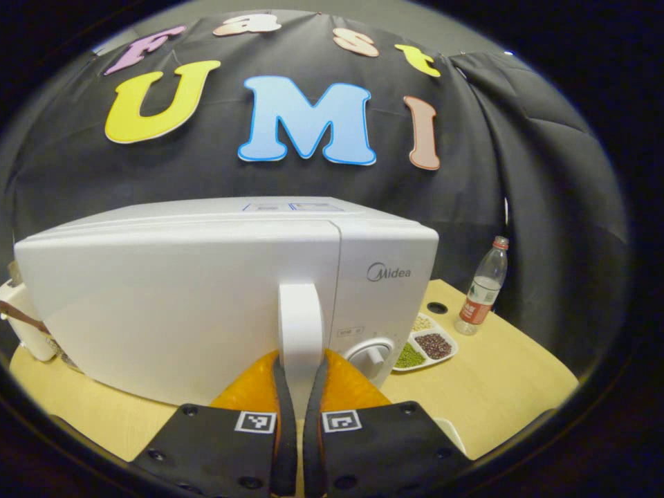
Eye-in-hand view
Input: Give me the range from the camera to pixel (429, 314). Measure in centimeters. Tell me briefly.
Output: The estimated depth of pixel (429, 314) from the camera is 48.9 cm.
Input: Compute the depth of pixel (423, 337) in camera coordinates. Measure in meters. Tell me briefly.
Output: Relative to the camera, pixel (423, 337) sits at a depth of 0.383 m.
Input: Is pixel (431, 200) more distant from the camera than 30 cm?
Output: Yep
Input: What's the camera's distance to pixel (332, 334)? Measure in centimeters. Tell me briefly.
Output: From where the picture was taken, pixel (332, 334) is about 14.7 cm away.
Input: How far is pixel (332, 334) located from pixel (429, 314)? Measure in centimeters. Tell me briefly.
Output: The real-world distance between pixel (332, 334) and pixel (429, 314) is approximately 43.5 cm.
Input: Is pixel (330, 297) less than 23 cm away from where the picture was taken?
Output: Yep
